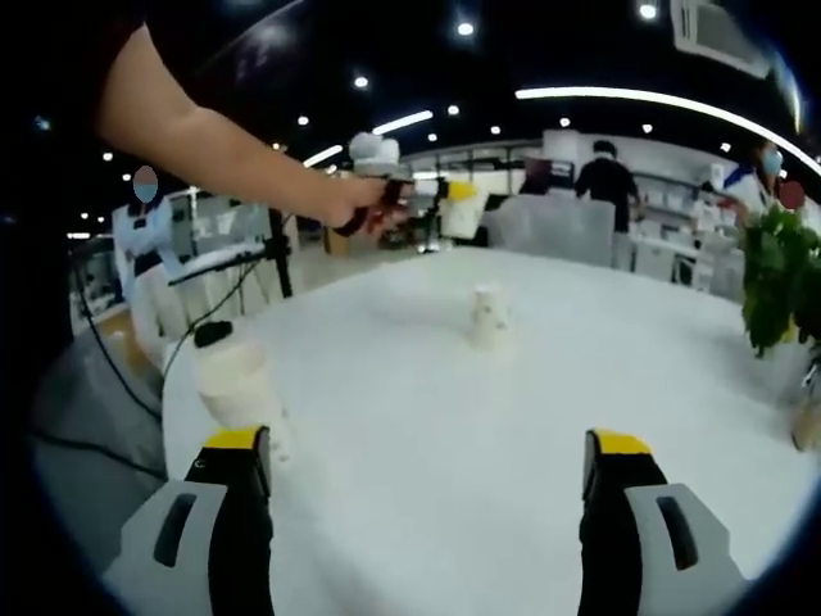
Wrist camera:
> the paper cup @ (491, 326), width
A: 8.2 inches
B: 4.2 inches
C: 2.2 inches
C: 2.2 inches
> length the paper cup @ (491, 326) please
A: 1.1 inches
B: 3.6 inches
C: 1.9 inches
B: 3.6 inches
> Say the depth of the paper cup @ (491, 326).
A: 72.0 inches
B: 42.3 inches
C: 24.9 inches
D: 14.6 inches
D: 14.6 inches
